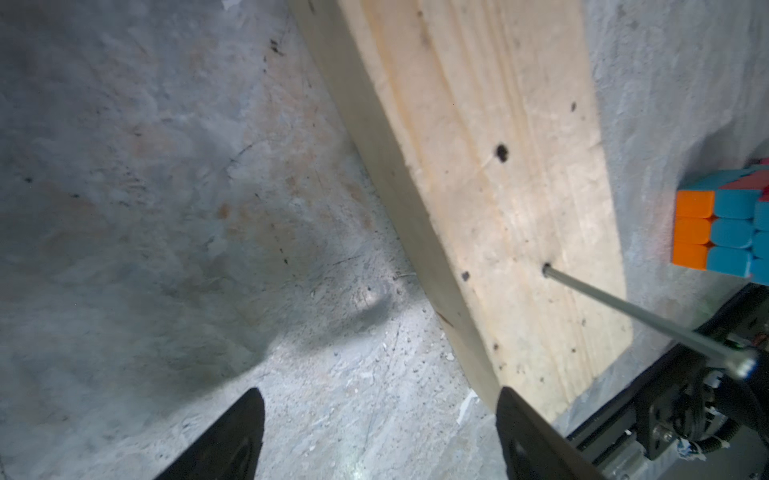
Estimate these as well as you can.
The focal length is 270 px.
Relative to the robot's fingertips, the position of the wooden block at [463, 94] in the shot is higher.
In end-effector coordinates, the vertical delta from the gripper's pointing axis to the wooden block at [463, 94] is 3.5 in up.
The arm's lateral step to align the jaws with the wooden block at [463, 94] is 1.0 in right.
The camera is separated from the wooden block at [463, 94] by 3.1 in.
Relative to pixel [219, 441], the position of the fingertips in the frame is higher.
